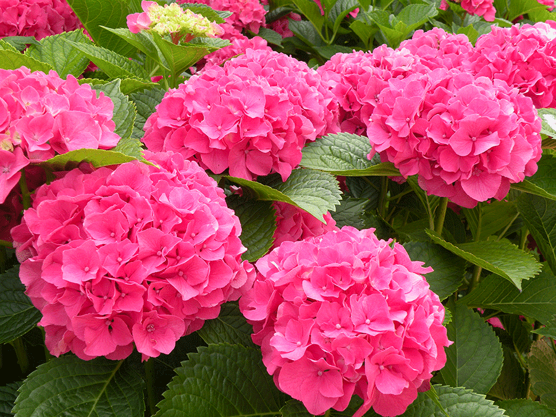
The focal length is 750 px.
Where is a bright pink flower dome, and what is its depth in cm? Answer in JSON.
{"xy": [130, 257], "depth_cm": 53.6}
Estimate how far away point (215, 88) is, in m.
0.664
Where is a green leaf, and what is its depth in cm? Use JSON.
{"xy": [495, 258], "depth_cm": 69.8}
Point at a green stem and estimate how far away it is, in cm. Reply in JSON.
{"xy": [441, 215], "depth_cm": 75.8}
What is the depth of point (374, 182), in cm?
83.2
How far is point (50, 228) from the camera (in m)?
0.543
